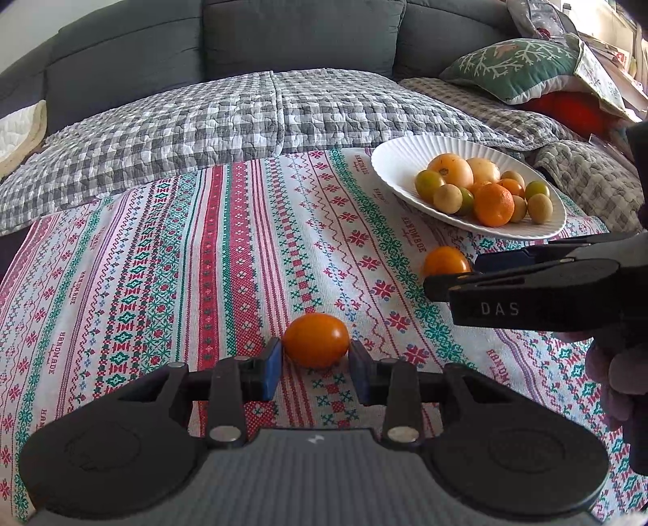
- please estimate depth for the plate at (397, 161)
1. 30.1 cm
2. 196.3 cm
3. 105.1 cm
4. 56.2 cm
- 1
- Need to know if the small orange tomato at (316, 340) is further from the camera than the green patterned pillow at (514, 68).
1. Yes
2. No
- 2
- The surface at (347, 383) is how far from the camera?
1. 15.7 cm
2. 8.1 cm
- 1
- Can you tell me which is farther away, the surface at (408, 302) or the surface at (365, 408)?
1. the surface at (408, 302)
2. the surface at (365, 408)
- 1
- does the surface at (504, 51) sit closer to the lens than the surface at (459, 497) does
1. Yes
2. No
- 2
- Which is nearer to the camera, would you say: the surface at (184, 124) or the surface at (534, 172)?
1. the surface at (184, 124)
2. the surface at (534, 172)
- 2
